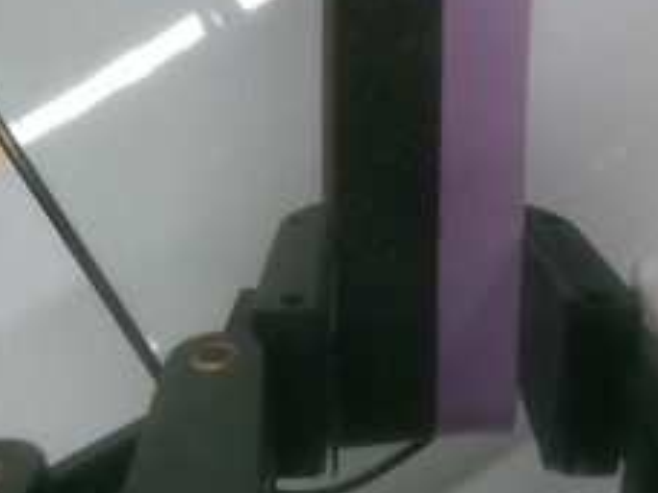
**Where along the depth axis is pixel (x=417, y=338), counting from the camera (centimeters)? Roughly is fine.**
Its depth is about 8 cm.

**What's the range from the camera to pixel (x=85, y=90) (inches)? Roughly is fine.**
Depth: 6 in.

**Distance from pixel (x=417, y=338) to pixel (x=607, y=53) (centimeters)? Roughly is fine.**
~12 cm

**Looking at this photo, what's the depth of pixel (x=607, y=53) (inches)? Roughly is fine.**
Pixel (x=607, y=53) sits about 6 in away.

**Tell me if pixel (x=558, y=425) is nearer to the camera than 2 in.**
No

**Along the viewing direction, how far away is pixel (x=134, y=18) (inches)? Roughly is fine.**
6 in from the camera.

